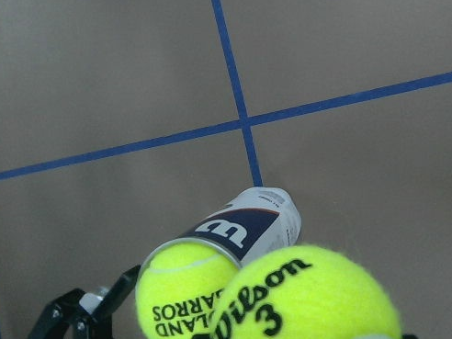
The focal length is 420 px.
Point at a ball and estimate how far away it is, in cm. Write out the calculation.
Location: (302, 292)
Edge pixels: (222, 293), (386, 293)
Size in pixels = 386 - 222 = 164 px
Actual size ≈ 5.7 cm
Distance = focal length × actual size / size in pixels = 420 × 5.7 / 164 = 14.6 cm
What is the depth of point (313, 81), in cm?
45.2
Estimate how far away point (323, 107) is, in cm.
45.0
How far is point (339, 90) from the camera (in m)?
0.445
